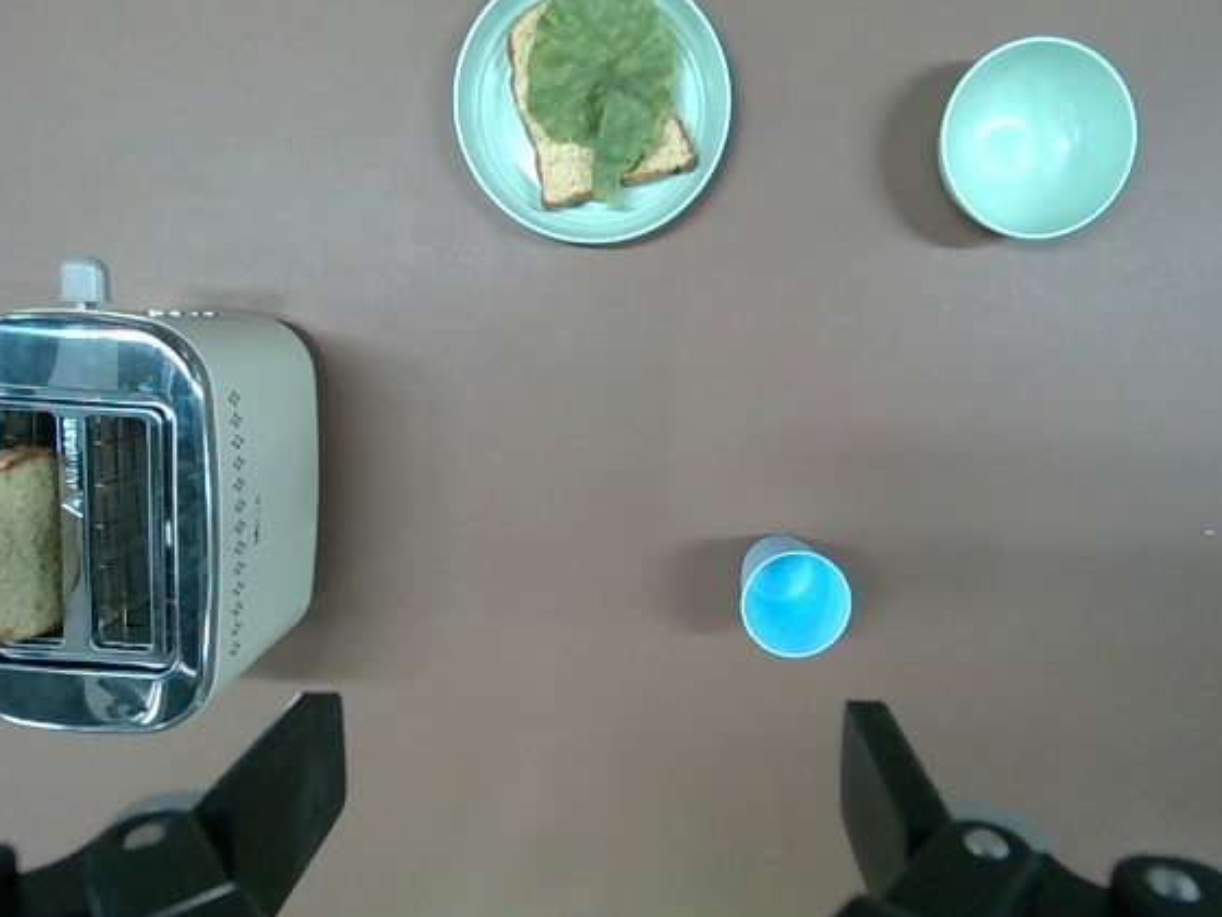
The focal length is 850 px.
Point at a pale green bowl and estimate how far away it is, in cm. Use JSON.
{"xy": [1037, 145], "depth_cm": 62.0}
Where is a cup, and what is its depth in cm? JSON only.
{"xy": [795, 592], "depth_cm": 64.5}
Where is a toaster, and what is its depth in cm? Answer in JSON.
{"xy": [177, 415], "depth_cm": 48.0}
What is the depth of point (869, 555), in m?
0.672
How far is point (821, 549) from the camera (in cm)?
67.1
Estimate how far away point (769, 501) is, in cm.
66.6
